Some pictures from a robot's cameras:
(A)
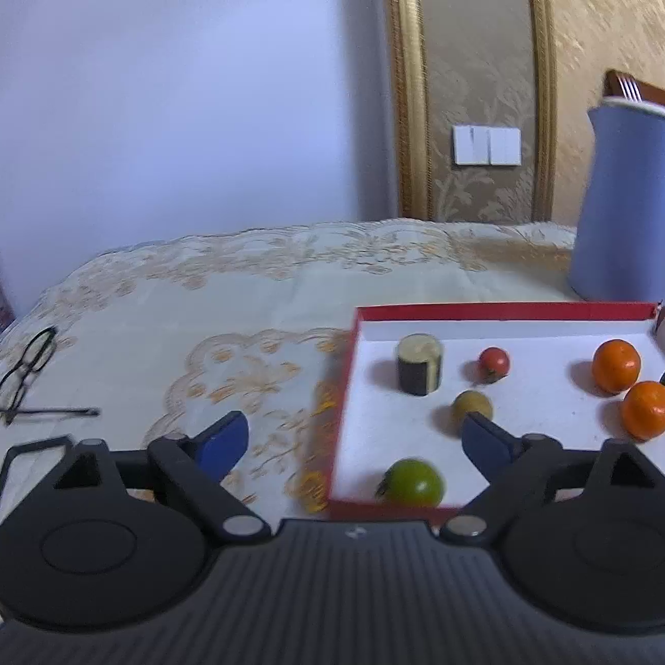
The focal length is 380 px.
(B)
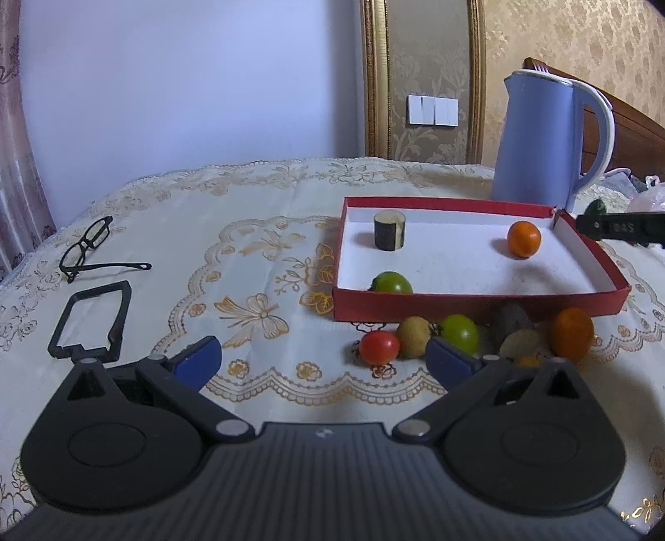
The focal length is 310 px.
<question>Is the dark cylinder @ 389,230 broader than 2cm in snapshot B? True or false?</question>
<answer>true</answer>
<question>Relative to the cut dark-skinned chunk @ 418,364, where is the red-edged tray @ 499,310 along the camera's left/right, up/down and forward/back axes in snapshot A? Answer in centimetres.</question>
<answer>right by 8.3cm, up by 4.0cm, forward by 5.7cm</answer>
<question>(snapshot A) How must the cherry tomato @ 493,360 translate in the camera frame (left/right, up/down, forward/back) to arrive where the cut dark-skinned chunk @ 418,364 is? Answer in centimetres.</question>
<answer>left by 6.0cm, down by 0.1cm, back by 1.0cm</answer>
